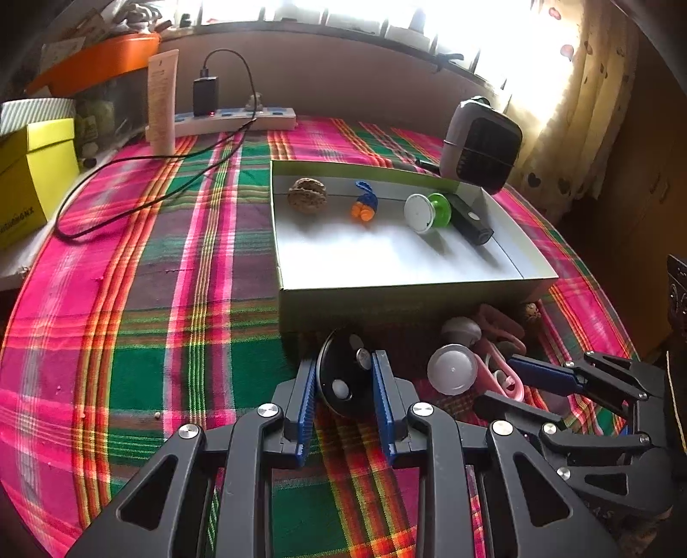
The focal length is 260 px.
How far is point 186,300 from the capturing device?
14.1cm

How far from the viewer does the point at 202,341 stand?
0.127 meters

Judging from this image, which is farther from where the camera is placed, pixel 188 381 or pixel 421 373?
pixel 421 373

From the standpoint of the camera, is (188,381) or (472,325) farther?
(472,325)

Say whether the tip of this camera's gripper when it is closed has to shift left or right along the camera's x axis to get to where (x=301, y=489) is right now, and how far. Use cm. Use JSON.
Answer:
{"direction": "left", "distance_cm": 1.8}

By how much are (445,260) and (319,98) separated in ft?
1.663

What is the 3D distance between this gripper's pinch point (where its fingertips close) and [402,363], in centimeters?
3.7

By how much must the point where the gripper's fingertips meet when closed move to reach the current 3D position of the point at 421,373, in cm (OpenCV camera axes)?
(4.5, 1.2, 1.2)

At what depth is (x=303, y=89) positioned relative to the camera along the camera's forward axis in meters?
0.455

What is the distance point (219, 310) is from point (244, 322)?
0.70 inches

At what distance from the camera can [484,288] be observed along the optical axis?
153mm

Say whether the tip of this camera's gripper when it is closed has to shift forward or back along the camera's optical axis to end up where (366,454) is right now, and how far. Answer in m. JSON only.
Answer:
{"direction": "back", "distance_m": 0.022}

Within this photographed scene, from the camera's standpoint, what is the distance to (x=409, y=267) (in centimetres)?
19.7

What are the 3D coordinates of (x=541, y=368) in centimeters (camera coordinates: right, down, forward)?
(12.3, 4.8, 12.6)

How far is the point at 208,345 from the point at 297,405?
73 millimetres

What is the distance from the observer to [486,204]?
265 mm

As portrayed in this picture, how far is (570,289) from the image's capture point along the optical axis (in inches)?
9.88

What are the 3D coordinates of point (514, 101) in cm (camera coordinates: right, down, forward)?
(48.8, -54.4, 49.0)

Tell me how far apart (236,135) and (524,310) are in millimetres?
410

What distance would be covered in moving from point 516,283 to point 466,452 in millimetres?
143

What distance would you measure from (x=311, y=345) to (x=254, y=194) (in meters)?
0.156

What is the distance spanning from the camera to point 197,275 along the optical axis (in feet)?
0.504

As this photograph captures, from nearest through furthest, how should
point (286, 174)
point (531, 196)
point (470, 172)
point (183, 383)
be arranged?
1. point (183, 383)
2. point (286, 174)
3. point (470, 172)
4. point (531, 196)

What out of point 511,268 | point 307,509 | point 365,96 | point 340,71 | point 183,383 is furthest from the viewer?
point 365,96

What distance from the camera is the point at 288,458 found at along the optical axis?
0.066 metres

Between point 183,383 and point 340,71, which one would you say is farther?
point 340,71

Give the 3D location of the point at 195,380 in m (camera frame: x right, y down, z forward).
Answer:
(-0.075, 0.045, 0.113)
